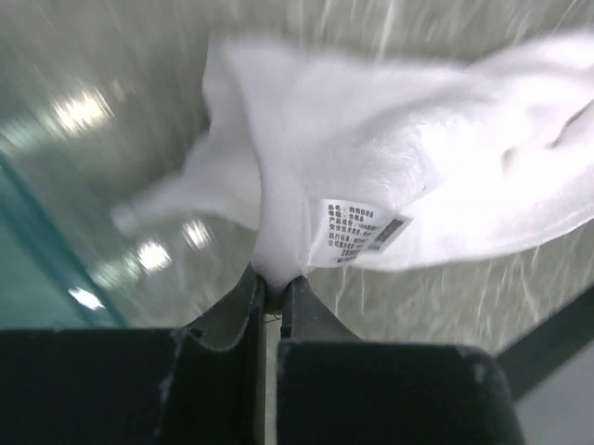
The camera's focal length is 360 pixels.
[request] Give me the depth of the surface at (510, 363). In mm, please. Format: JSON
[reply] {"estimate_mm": 499}
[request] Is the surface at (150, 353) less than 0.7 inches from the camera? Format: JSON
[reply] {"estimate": false}
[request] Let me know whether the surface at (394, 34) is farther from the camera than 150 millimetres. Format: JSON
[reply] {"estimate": true}
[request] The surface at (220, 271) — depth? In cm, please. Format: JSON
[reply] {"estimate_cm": 29}
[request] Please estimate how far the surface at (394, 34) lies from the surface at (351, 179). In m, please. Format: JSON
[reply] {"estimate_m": 0.13}
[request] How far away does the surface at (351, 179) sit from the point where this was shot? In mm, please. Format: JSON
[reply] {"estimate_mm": 281}
